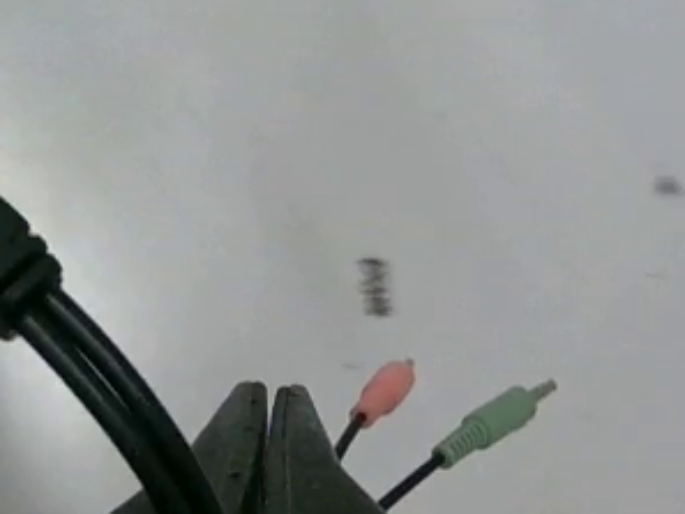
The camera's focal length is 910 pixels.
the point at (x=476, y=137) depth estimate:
45.4cm.
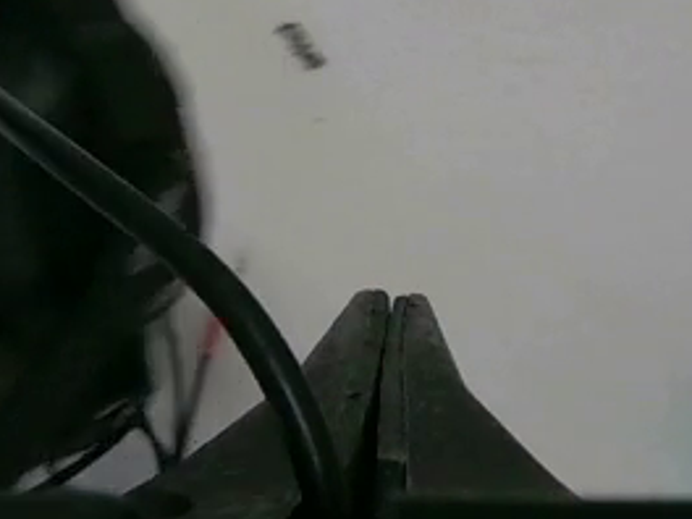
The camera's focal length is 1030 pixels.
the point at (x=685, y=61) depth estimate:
54.8cm.
